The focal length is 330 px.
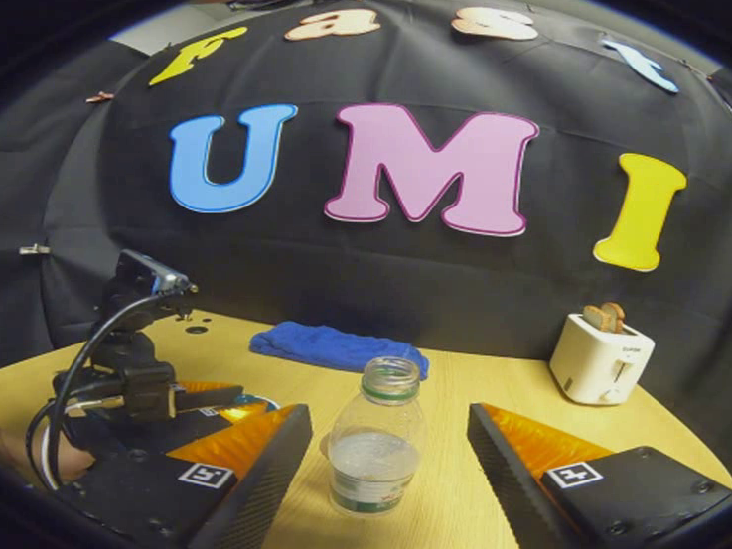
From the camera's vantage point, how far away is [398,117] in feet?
2.04

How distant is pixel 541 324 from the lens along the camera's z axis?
26.34 inches

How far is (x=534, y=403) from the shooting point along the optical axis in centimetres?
51.6

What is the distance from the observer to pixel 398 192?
665 mm

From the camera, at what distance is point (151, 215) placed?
2.513ft

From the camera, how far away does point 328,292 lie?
0.76m

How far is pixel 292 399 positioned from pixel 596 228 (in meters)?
0.73

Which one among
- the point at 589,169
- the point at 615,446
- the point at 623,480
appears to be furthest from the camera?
the point at 589,169

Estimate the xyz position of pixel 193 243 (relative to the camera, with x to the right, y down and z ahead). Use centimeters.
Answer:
(-45.4, -10.7, 78.0)

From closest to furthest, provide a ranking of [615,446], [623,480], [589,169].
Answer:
[623,480] < [615,446] < [589,169]

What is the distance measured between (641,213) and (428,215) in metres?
0.52

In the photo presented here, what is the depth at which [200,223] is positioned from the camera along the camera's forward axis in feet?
2.52

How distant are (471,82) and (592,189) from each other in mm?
369

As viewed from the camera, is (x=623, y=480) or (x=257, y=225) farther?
(x=257, y=225)

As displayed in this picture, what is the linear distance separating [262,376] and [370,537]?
410mm

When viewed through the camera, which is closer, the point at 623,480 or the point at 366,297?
the point at 623,480

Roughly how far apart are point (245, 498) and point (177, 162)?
910 millimetres

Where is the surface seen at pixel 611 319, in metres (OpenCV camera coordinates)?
(0.517, 0.086, 0.545)

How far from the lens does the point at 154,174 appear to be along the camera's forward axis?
0.73 metres

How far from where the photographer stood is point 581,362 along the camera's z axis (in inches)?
21.00

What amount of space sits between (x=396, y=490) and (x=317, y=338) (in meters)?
0.52

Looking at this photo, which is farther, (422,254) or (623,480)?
(422,254)

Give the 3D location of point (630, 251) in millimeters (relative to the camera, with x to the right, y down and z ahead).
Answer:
(606, -89, 579)
